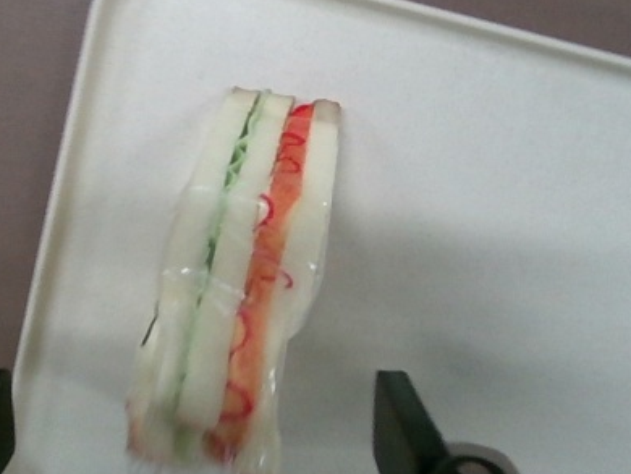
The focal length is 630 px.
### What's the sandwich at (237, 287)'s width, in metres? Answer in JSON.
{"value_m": 0.050}

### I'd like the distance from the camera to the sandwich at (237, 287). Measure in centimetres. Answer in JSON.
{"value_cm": 19.4}

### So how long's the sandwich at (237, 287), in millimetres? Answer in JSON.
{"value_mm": 137}

